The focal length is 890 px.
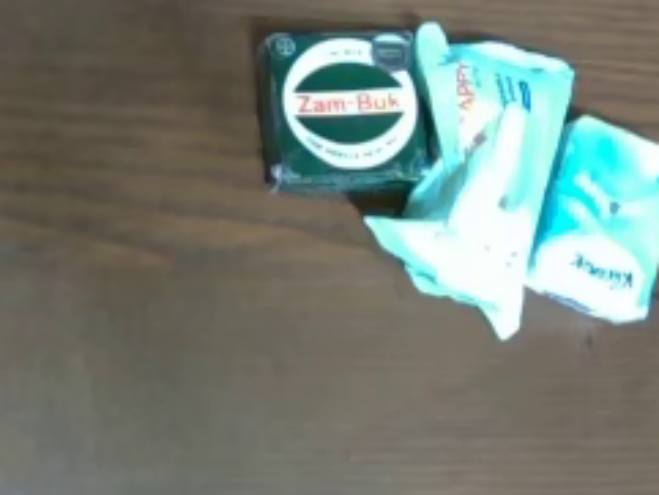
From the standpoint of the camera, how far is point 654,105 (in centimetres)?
43.9

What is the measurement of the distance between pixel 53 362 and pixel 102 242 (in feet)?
0.18

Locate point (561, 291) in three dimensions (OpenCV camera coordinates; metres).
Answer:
(0.092, 0.018, 0.379)

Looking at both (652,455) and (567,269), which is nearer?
(567,269)

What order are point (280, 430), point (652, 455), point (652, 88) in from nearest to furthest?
1. point (280, 430)
2. point (652, 455)
3. point (652, 88)

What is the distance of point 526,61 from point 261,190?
0.407 ft

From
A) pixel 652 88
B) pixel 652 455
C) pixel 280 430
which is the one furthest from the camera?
pixel 652 88

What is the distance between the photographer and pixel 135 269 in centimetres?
36.0

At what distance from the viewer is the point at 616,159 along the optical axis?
392mm

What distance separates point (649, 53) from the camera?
1.456 ft

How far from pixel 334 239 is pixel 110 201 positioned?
96 mm

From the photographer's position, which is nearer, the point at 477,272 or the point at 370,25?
the point at 477,272

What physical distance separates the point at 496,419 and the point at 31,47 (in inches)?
9.94

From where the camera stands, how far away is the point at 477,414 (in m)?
0.39

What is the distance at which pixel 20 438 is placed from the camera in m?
0.33

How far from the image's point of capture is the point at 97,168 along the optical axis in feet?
1.20

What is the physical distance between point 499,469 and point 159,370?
0.485ft

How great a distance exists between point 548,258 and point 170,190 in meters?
0.16

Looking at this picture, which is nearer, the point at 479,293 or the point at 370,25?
the point at 479,293

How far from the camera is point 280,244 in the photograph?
0.38 meters

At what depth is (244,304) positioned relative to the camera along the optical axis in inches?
14.53

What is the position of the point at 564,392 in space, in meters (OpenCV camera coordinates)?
(0.098, 0.063, 0.398)

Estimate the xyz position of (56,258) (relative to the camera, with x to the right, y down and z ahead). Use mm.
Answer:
(-112, 4, 352)
